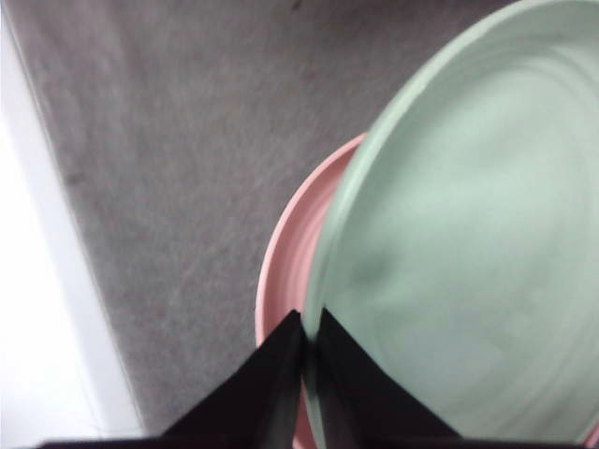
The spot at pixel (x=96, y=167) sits 0.221 meters from the camera.
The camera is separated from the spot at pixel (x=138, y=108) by 0.228 meters.
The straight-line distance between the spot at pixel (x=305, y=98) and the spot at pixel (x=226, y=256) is 0.101 meters.
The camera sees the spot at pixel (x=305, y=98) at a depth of 0.242 meters.
